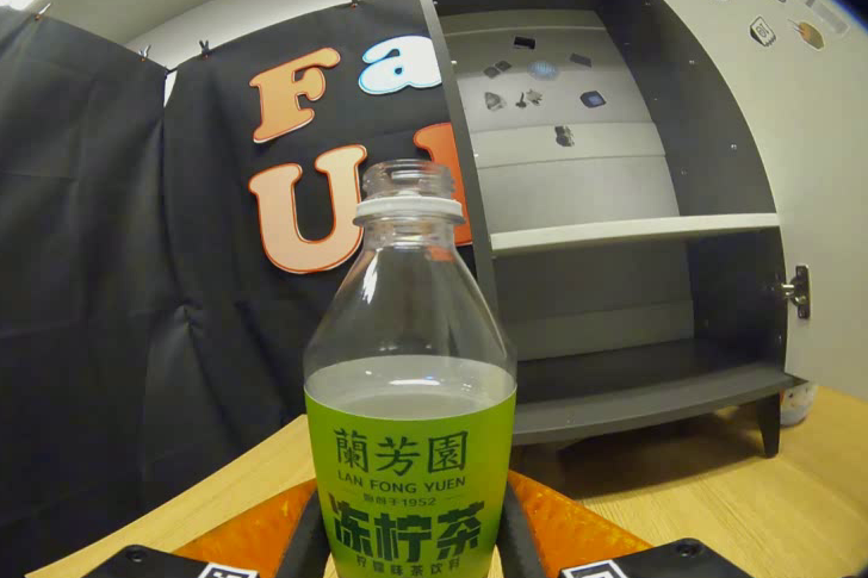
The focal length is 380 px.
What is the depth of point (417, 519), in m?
0.086
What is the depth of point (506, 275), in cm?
56.5
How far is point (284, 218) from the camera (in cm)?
83.5
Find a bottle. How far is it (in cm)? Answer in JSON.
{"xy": [409, 364], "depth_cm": 9.3}
